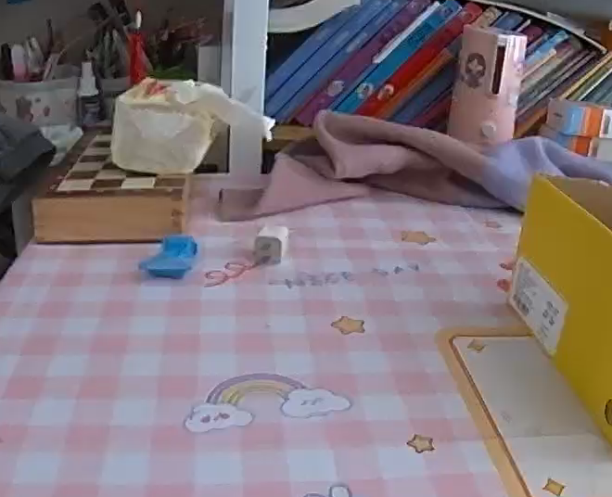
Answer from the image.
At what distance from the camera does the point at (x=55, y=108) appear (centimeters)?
94.0 cm
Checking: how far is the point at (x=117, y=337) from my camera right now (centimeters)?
49.2 cm
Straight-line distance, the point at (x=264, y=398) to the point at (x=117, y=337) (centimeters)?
13.0 cm
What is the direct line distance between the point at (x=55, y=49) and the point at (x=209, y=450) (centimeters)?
80.9 cm
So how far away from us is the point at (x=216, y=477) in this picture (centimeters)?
36.6 cm
